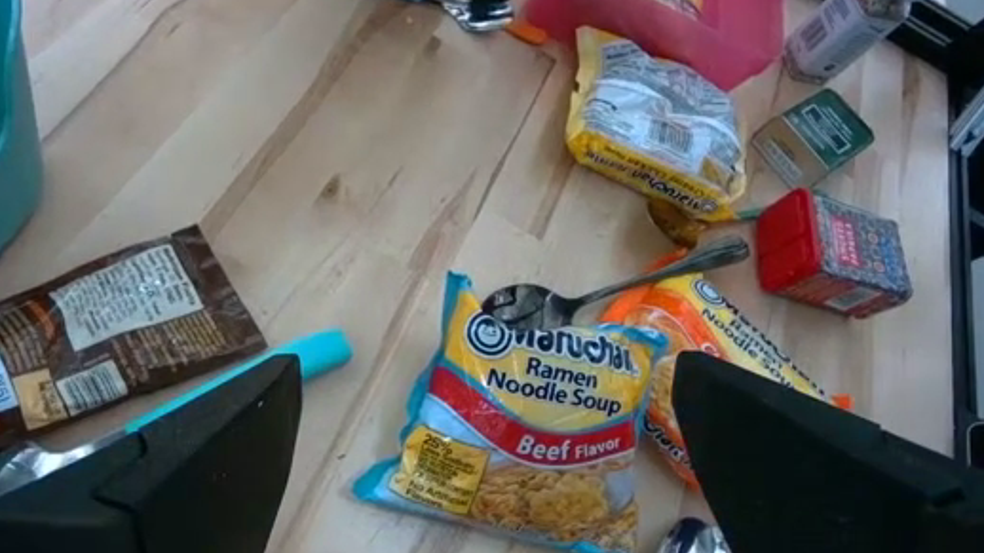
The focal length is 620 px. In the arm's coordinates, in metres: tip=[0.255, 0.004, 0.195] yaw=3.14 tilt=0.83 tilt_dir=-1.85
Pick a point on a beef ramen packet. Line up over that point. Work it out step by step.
Beef ramen packet: pixel (519, 436)
Spot straight below the gripper: (333, 494)
Offset right in the image ≈ 0.075 m
Offset up in the image ≈ 0.022 m
Image right, in the arm's axes = (cos(yaw), sin(yaw)) = (cos(3.14), sin(3.14)) = (-1.000, 0.002)
Image up, in the arm's axes = (-sin(yaw), cos(yaw)) = (-0.002, -1.000)
Move = offset right × image right + offset up × image up = 0.075 × (-1.000, 0.002) + 0.022 × (-0.002, -1.000) = (-0.075, -0.022) m
Goal = tip + move = (0.255, 0.004) + (-0.075, -0.022) = (0.180, -0.018) m
Length of the move = √((-0.075)² + (-0.022)²) = 0.078 m
Lined up before moving (within 0.02 m)? 0.078 ≥ 0.02, so no
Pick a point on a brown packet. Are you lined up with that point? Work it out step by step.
Brown packet: pixel (135, 322)
Spot straight below the gripper: (333, 494)
Offset right in the image ≈ -0.099 m
Offset up in the image ≈ 0.074 m
Image right, in the arm's axes = (cos(yaw), sin(yaw)) = (cos(3.14), sin(3.14)) = (-1.000, 0.002)
Image up, in the arm's axes = (-sin(yaw), cos(yaw)) = (-0.002, -1.000)
Move = offset right × image right + offset up × image up = -0.099 × (-1.000, 0.002) + 0.074 × (-0.002, -1.000) = (0.099, -0.074) m
Goal = tip + move = (0.255, 0.004) + (0.099, -0.074) = (0.354, -0.070) m
Length of the move = √(0.099² + (-0.074)²) = 0.124 m
Lined up (within 0.02 m)? 0.124 ≥ 0.02, so no
